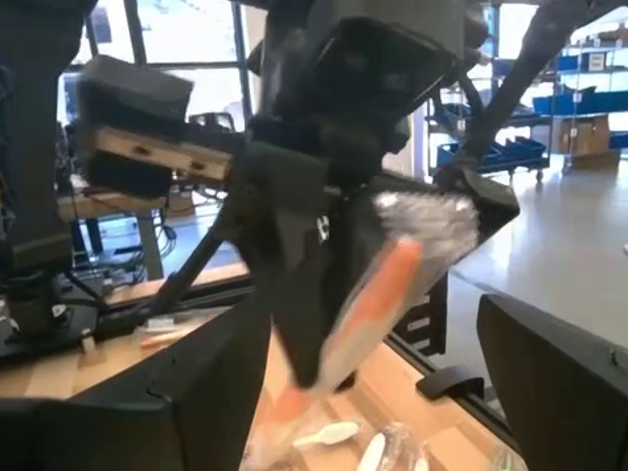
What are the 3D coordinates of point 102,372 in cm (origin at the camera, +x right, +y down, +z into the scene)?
(-22.9, 14.9, 47.7)

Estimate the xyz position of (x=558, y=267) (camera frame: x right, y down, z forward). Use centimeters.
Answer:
(164.7, 21.8, 276.4)

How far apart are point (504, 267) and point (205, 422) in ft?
10.165

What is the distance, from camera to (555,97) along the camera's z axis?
4.825 metres

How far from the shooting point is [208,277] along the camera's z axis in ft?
2.145

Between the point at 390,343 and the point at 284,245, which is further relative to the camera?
the point at 390,343

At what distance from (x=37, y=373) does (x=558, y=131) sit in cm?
563.5

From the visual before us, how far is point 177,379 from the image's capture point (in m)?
0.063

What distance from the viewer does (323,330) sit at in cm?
14.2

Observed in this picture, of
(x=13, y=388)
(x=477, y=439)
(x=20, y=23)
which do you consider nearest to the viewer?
(x=477, y=439)

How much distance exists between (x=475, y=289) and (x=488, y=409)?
2.399 m

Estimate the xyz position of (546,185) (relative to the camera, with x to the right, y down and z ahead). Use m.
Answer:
(2.857, -0.609, 5.056)

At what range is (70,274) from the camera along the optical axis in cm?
55.8

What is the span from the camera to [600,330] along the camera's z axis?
1.998 metres

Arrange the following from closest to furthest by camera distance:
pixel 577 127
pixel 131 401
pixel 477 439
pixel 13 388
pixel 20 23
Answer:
pixel 131 401
pixel 477 439
pixel 20 23
pixel 13 388
pixel 577 127

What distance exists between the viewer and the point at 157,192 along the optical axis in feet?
0.609

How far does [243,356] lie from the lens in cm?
8.3

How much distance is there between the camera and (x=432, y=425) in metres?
0.343

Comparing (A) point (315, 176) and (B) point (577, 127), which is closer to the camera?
(A) point (315, 176)

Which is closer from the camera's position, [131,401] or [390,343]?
[131,401]

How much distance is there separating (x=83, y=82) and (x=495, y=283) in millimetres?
2804

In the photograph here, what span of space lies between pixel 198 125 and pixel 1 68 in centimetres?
32.5

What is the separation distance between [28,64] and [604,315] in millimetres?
2549
